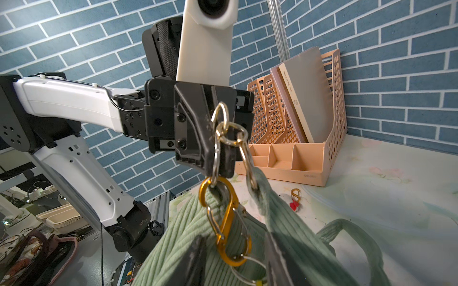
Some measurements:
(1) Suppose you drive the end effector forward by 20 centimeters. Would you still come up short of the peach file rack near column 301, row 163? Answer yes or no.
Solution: Yes.
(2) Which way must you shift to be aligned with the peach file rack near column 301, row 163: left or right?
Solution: Right.
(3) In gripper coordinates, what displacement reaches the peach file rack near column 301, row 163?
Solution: Right 20.8 centimeters, down 16.7 centimeters, forward 35.4 centimeters.
